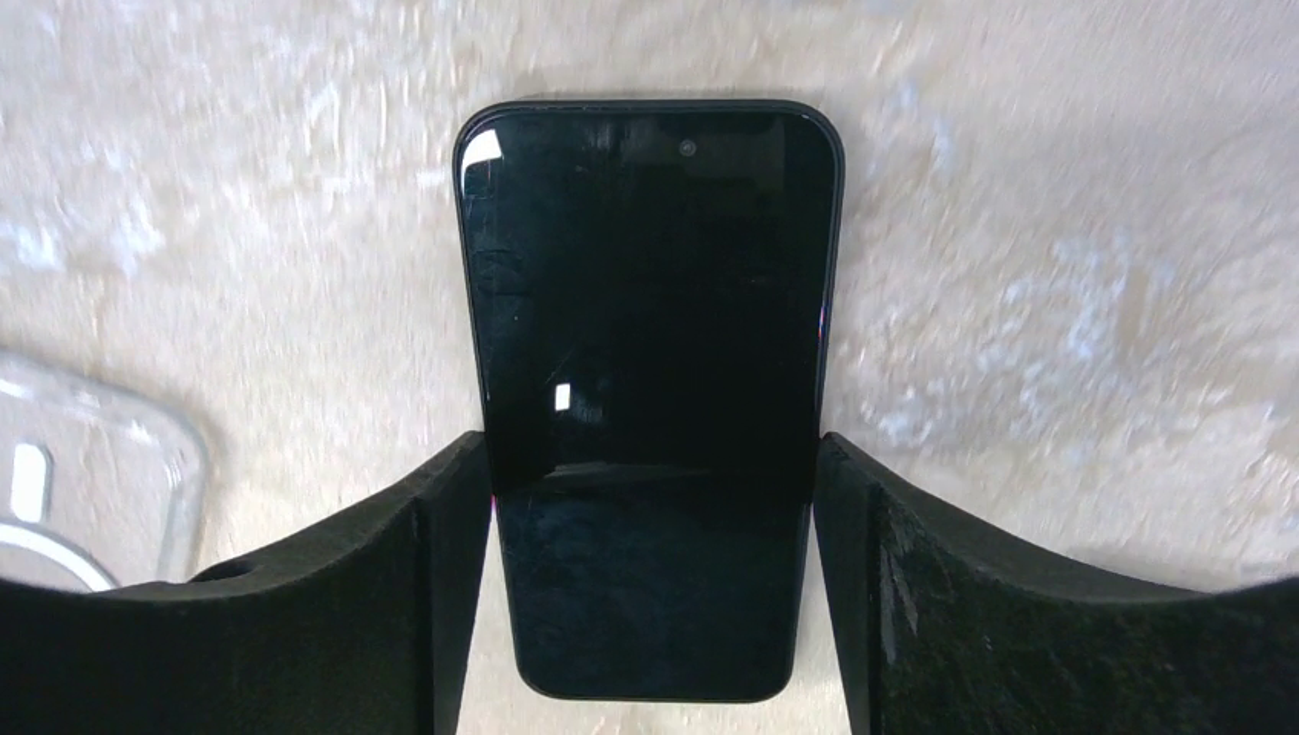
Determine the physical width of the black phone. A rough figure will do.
70mm.

